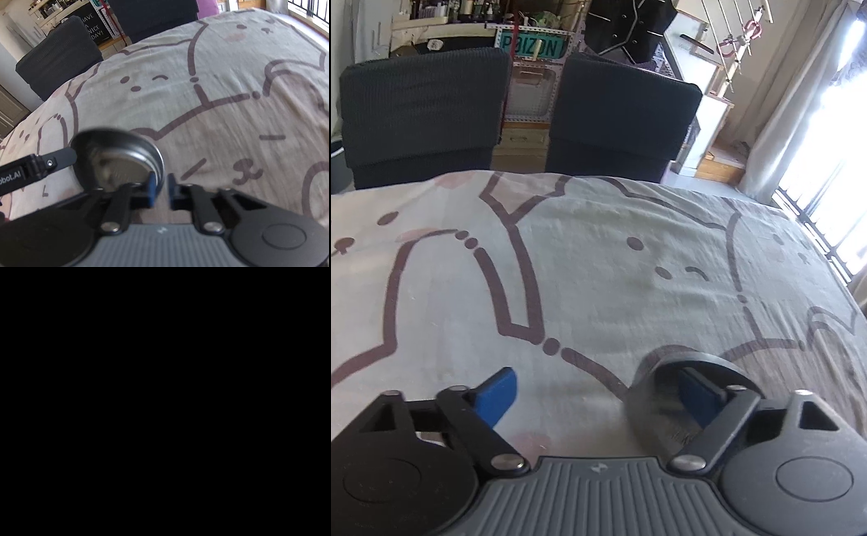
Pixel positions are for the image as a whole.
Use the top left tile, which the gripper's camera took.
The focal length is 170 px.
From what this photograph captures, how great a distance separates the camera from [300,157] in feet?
0.496

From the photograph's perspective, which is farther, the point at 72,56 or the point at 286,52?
the point at 72,56

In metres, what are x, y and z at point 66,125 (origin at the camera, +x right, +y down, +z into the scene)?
(-0.190, -0.018, 0.300)

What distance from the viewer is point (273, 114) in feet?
0.616

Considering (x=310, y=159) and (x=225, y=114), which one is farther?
(x=225, y=114)

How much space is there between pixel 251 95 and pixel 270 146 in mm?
77

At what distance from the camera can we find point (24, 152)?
31.6 cm

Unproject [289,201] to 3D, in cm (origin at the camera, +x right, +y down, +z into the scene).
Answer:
(13.0, 6.9, 13.4)

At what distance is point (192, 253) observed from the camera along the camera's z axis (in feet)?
0.141

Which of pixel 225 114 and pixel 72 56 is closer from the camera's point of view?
pixel 225 114

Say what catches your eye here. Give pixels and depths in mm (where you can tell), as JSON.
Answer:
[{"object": "steel bowl", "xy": [120, 163]}, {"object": "bench", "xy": [243, 77], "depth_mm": 230}]

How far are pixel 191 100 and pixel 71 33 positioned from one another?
26.30 inches

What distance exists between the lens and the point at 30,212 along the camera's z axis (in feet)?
0.741

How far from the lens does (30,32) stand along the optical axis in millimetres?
1425

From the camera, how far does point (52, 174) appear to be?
249 mm

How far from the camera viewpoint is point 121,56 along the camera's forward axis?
356 millimetres

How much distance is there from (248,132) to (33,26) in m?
2.514

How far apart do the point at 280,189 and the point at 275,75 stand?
0.167 meters
